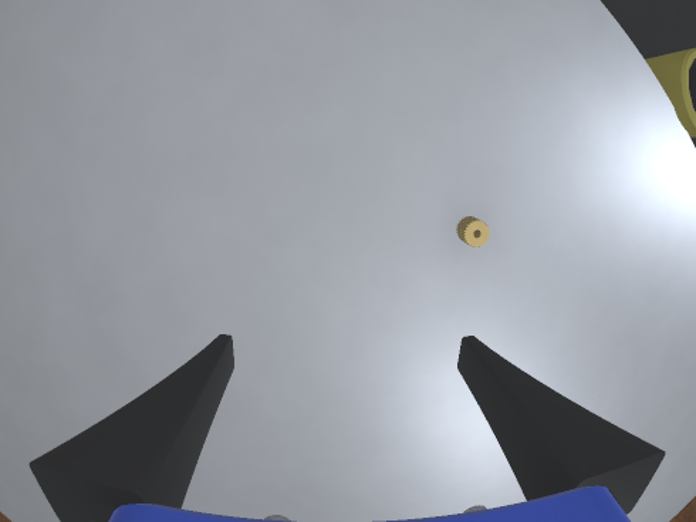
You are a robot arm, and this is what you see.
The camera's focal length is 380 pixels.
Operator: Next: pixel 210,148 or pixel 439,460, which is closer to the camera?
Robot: pixel 210,148
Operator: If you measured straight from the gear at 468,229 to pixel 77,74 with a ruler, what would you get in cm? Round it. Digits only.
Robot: 34
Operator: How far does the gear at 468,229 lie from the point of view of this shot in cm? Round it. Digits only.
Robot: 26
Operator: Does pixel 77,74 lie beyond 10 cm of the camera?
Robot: yes
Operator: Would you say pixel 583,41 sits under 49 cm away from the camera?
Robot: yes
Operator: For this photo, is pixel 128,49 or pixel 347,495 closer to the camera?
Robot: pixel 128,49
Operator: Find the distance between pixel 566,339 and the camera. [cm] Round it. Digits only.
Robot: 31
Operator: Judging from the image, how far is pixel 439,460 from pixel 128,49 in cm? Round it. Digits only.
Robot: 46
